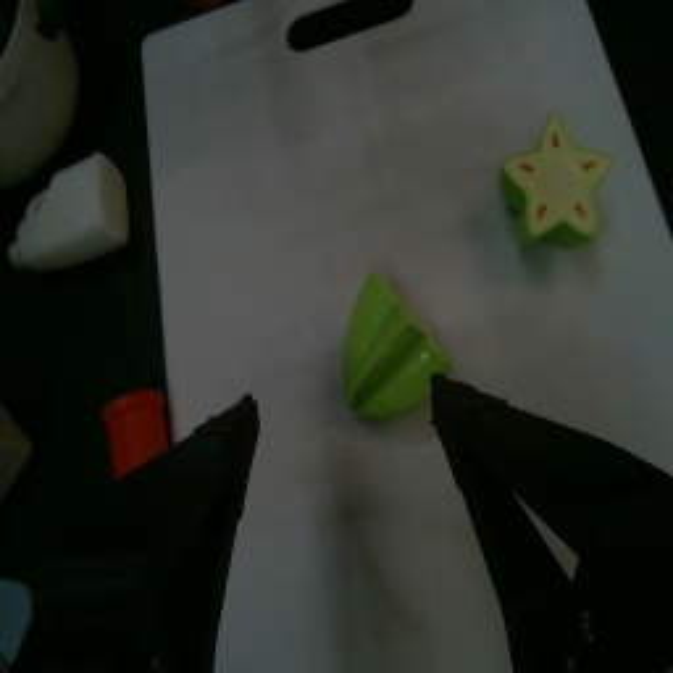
**does point <390, 153> sit closer to the lens than point <569, 377> does**
no

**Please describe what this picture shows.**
Two black gripper fingers extend over a white board on which two green star-fruit-like pieces rest, with a white bottle-shaped object and a red object lying to the left on a dark surface.

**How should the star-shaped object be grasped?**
Gently, by its outer sides.

**Say how far point <258, 101> is from the white cutting board at <266, 240>. I need it in cm. Round it.**
7 cm

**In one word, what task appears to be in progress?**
Grasping.

